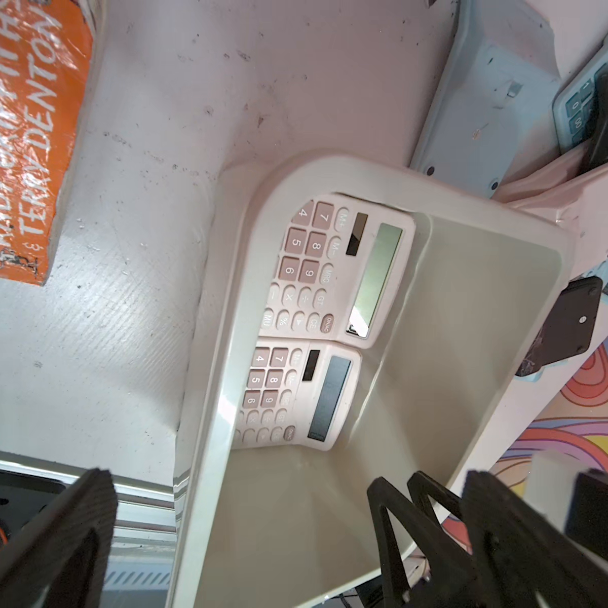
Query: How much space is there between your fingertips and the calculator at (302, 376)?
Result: 23.1 cm
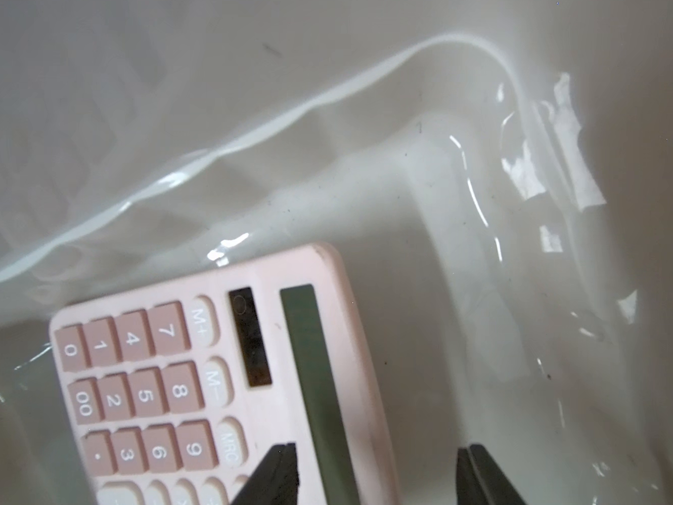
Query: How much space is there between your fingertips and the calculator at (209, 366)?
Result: 7.2 cm
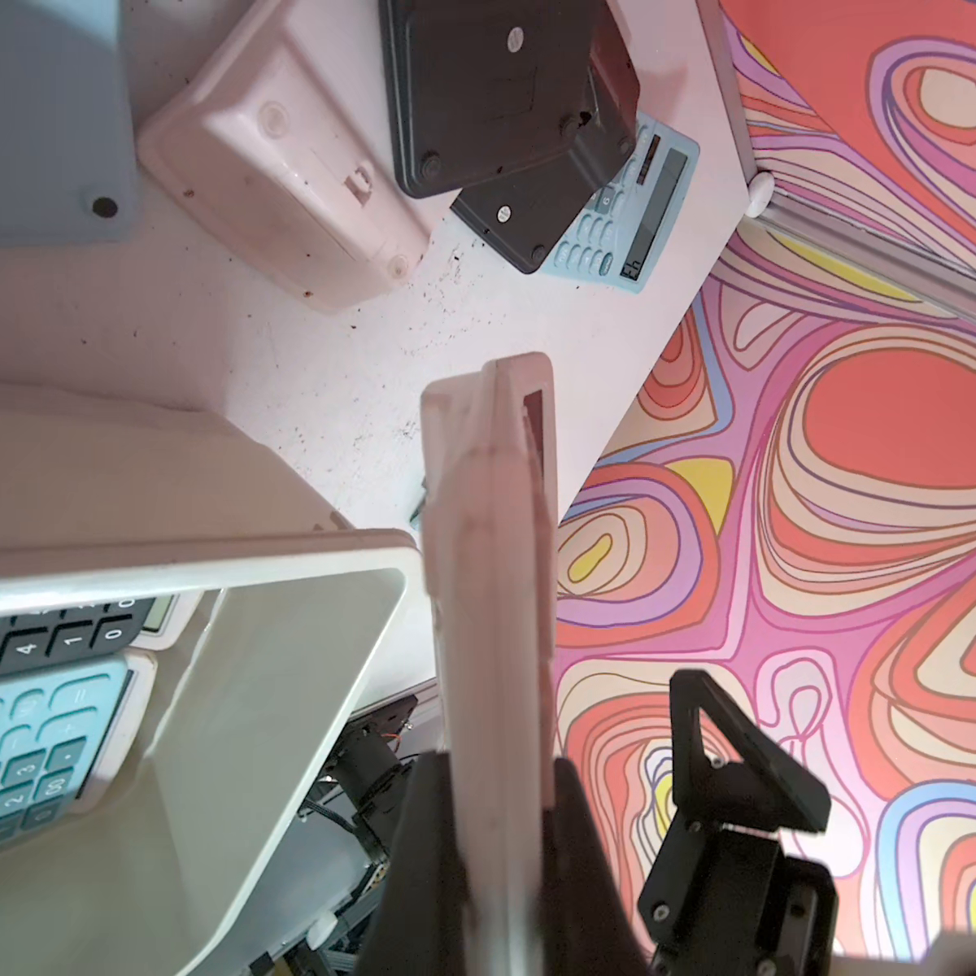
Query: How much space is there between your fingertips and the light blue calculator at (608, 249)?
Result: 43.1 cm
